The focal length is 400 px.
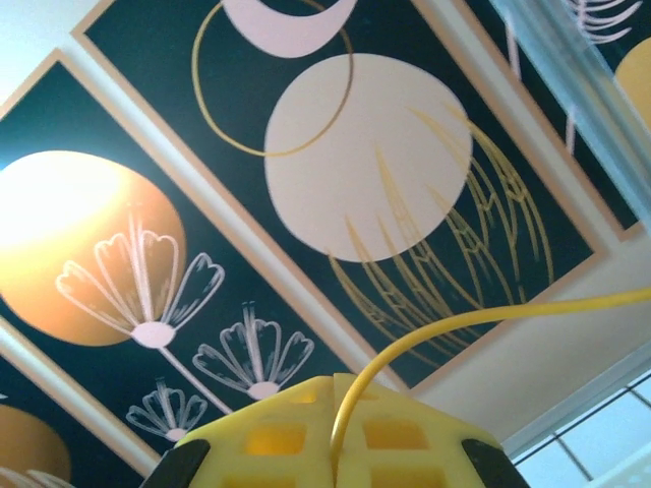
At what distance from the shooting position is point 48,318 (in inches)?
21.23

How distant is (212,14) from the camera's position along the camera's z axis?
1.492 ft

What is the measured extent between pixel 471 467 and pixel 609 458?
1.642 feet

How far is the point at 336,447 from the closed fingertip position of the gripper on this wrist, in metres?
0.032

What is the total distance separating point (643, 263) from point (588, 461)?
266 mm

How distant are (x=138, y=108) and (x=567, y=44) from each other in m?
0.495

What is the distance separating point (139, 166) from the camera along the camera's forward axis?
19.43 inches

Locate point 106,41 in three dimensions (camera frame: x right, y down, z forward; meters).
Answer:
(-0.253, -0.239, 0.459)

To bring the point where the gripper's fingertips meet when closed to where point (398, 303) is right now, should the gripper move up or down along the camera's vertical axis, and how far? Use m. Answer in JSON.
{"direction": "down", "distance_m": 0.040}

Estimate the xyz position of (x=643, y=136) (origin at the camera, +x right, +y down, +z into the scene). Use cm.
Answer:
(36.6, -12.8, 45.8)

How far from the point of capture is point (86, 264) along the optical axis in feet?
1.713

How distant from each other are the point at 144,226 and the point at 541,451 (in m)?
0.563

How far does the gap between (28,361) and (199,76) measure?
1.493 ft

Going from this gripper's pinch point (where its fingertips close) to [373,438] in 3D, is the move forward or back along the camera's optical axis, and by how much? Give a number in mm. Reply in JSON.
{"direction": "back", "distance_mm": 24}

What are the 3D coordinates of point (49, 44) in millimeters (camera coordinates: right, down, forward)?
(-318, -235, 459)

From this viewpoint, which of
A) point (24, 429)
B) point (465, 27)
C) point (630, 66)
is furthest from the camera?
point (24, 429)

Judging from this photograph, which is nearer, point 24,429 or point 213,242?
point 213,242

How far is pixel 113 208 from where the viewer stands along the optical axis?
19.90 inches

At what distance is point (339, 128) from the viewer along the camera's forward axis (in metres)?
0.486

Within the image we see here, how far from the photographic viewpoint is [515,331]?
54.6 centimetres

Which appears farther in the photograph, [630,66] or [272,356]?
[272,356]

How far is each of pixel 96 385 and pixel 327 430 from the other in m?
0.618

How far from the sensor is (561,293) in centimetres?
53.5

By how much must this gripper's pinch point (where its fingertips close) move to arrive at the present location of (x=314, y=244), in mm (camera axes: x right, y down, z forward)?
(-16, -39, 427)

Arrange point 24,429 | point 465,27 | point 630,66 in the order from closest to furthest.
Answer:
point 630,66, point 465,27, point 24,429

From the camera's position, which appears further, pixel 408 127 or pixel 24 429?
pixel 24 429

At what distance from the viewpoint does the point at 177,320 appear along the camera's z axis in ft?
1.779
